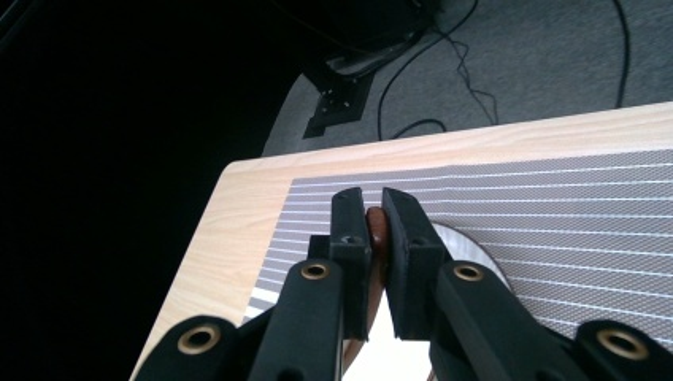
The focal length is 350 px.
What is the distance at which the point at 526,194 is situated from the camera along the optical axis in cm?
27.7

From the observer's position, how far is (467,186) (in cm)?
31.1

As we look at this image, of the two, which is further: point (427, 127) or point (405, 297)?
point (427, 127)

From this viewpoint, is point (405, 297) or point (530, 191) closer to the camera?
point (405, 297)

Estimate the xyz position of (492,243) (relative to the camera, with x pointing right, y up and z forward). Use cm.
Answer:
(12.5, -4.3, 27.4)

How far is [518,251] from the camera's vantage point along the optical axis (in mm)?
261

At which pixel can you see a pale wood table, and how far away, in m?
(238, 215), 0.514 m

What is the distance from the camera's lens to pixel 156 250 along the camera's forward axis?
91.7 cm

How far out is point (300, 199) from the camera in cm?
44.3

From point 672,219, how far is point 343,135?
1317 millimetres

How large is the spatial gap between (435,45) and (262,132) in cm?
79.0

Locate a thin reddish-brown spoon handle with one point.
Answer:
(378,227)

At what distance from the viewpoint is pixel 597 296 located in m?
0.220

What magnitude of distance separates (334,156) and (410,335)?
37.5cm

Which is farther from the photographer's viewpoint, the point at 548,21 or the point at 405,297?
the point at 548,21

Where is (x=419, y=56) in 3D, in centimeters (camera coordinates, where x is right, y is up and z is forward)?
(35.1, 56.0, 143.8)

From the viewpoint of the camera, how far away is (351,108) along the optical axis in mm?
1509

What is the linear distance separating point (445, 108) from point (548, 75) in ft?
1.057

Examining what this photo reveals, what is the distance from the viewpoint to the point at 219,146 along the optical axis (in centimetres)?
116.2

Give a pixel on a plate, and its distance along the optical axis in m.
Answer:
[467, 251], 0.261 m
